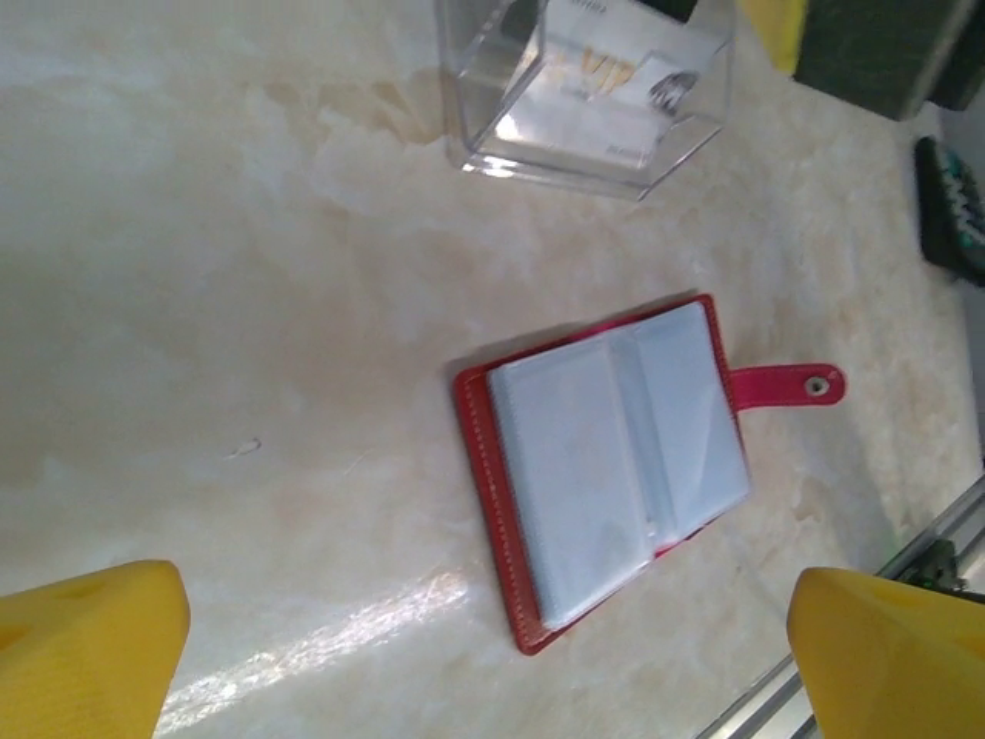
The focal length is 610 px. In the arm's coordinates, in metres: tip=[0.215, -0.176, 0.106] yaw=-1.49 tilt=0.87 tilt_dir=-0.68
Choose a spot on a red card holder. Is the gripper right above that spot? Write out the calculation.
Red card holder: at (791, 384)
Spot straight below the gripper: (271, 532)
Error right in the picture ~ 0.235 m
Error up in the picture ~ 0.056 m
Picture right, in the arm's axes = (cos(yaw), sin(yaw)) = (cos(-1.49), sin(-1.49)) = (0.081, -0.997)
Picture up, in the arm's axes = (-sin(yaw), cos(yaw)) = (0.997, 0.081)
Move = error right * picture right + error up * picture up = 0.235 * (0.081, -0.997) + 0.056 * (0.997, 0.081) = (0.075, -0.230) m
Goal = tip + move = (0.215, -0.176) + (0.075, -0.230) = (0.290, -0.406) m
Length of the move = sqrt(0.075**2 + (-0.230)**2) = 0.242 m
Lined up (within 0.02 m)? 0.242 >= 0.02, so no
